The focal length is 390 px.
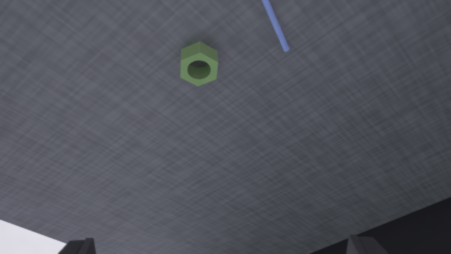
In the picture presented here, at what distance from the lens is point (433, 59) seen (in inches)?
14.32

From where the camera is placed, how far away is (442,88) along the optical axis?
0.39 meters

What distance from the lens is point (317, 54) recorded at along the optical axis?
1.158 ft

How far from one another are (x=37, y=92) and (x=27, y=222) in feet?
0.81

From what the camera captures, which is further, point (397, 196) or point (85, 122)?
point (397, 196)

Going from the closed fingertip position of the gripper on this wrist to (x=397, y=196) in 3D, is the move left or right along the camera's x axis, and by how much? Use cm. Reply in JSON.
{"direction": "right", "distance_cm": 24.0}

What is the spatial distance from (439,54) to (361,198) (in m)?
0.24

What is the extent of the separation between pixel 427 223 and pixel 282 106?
31.4 cm

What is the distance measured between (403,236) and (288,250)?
0.18 meters

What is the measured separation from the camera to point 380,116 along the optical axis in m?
0.42

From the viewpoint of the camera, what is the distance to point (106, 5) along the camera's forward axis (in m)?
0.31

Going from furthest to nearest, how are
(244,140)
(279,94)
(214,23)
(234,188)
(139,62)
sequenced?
(234,188) → (244,140) → (279,94) → (139,62) → (214,23)

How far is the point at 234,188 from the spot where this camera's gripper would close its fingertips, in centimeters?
38.8

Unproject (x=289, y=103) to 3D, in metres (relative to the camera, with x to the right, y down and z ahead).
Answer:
(0.066, -0.024, 0.395)

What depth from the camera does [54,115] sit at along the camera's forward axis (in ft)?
1.28

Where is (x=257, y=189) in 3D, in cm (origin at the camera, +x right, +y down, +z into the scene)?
(4.1, 8.3, 50.4)

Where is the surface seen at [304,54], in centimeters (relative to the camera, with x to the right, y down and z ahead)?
(7.2, -6.6, 35.2)

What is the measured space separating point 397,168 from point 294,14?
272 mm

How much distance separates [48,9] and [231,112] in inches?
7.53

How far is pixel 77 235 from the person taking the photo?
56.4cm

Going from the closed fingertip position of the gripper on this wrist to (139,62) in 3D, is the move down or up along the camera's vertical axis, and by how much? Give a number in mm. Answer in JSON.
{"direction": "up", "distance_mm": 95}

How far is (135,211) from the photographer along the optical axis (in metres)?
0.53

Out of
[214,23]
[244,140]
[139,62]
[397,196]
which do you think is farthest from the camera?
[397,196]

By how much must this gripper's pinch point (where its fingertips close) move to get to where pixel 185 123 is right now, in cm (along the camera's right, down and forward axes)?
(-4.1, -4.0, 29.4)

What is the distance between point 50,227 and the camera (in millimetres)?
541

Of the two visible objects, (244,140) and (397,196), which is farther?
(397,196)

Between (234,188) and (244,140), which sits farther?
(234,188)
